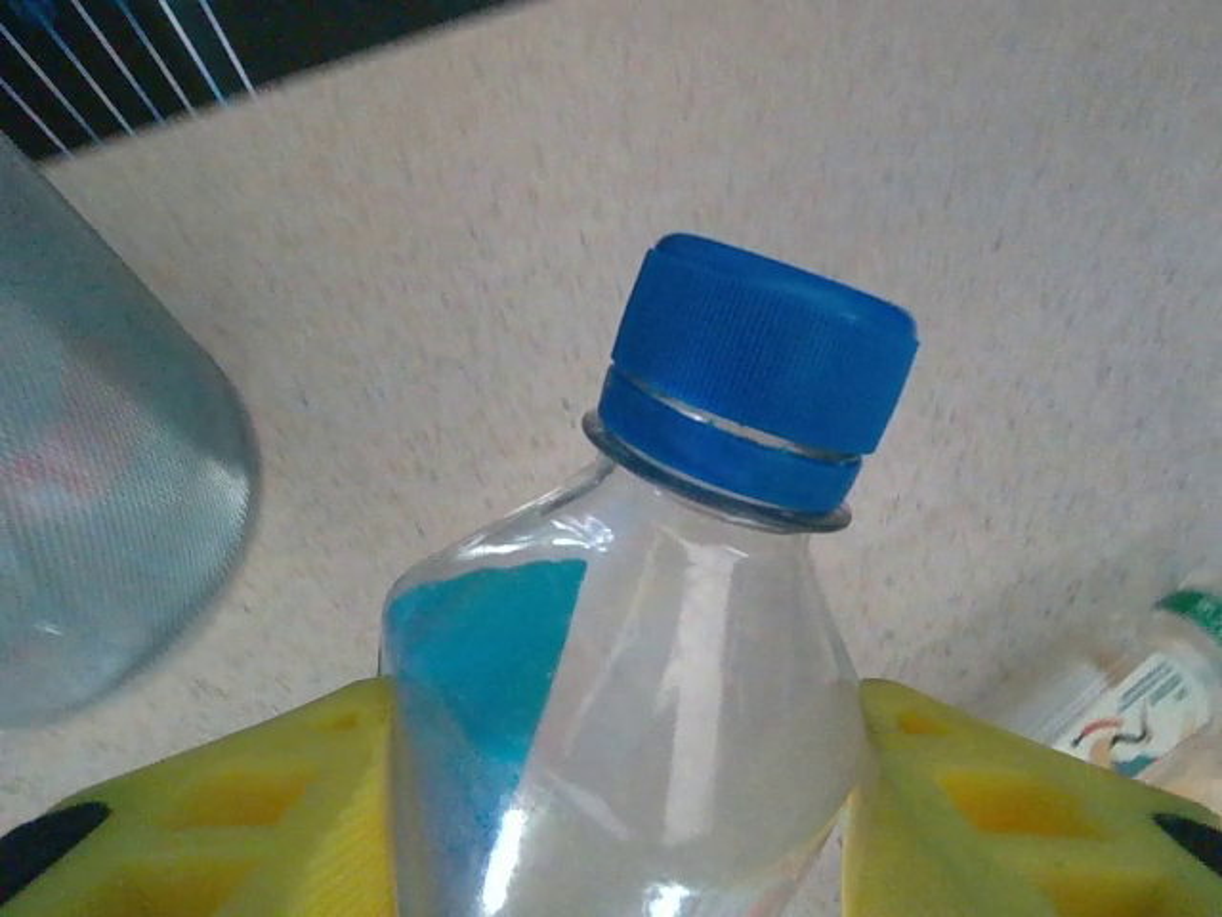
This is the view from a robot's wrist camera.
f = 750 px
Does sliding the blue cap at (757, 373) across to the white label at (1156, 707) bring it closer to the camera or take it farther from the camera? farther
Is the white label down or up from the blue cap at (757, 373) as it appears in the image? down
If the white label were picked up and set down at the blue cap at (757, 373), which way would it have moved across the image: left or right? left
